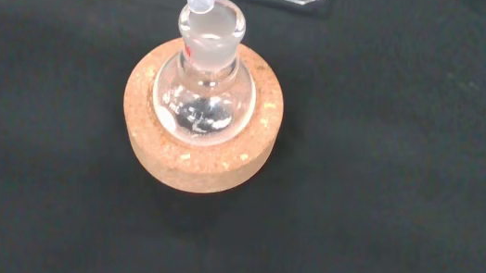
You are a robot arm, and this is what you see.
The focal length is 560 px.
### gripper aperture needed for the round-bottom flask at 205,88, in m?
The width across the round-bottom flask at 205,88 works out to 0.043 meters.

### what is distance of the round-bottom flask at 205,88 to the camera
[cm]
The round-bottom flask at 205,88 appears at a camera distance of 25.0 centimeters.

